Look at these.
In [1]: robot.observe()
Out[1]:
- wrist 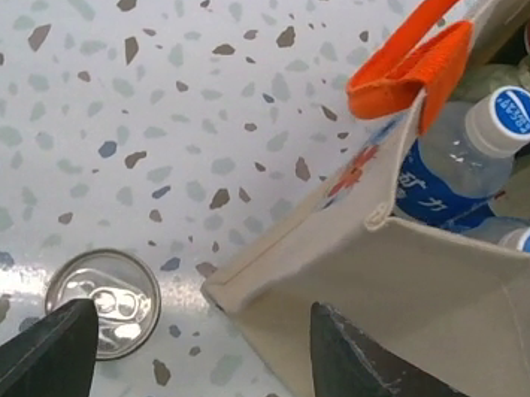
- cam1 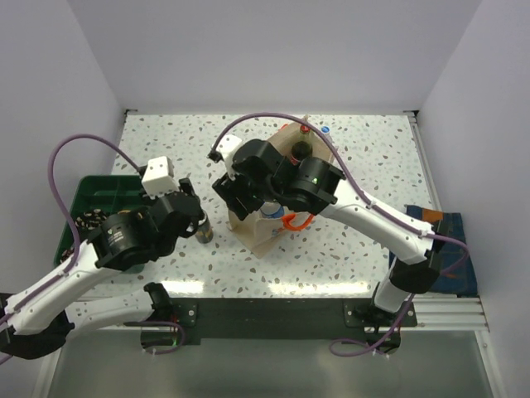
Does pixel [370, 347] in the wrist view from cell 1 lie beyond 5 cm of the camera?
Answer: yep
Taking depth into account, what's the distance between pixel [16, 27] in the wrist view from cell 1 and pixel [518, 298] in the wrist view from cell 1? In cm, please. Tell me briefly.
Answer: Around 42.4 cm, point to point.
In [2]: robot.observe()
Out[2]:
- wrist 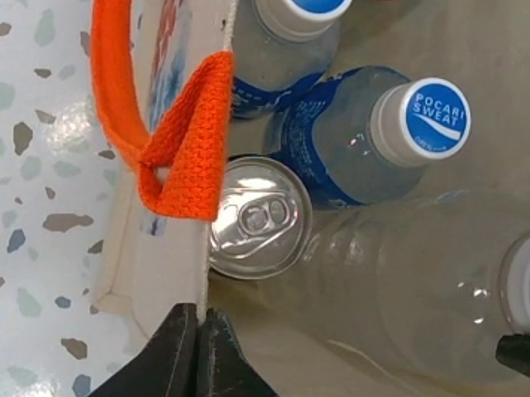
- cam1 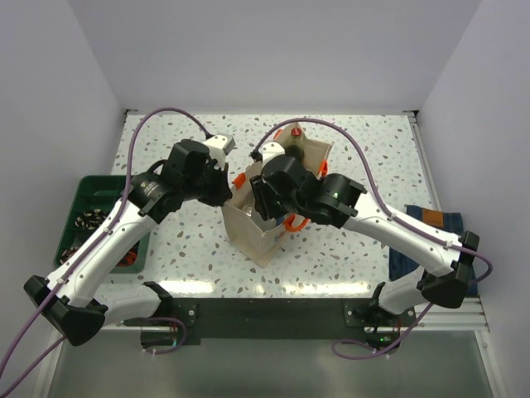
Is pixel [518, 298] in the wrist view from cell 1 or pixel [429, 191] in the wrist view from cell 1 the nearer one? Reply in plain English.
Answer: Pixel [518, 298] in the wrist view from cell 1, by the look of it.
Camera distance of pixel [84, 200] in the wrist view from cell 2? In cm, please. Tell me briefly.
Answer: Roughly 37.3 cm.
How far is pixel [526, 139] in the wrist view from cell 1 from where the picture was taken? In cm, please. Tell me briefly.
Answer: Depth: 28.4 cm.
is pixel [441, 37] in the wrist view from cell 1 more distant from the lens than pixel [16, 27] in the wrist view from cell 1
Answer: nope
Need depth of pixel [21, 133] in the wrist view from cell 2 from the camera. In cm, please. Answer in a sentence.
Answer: I'd say 36.2 cm.
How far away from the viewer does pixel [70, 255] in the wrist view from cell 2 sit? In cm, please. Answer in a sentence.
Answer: It's roughly 37.0 cm from the lens.
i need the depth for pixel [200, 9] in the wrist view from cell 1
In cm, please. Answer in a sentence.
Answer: The depth is 51.0 cm.
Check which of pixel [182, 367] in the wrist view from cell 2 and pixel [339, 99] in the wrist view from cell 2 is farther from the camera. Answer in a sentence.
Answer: The more distant is pixel [339, 99] in the wrist view from cell 2.
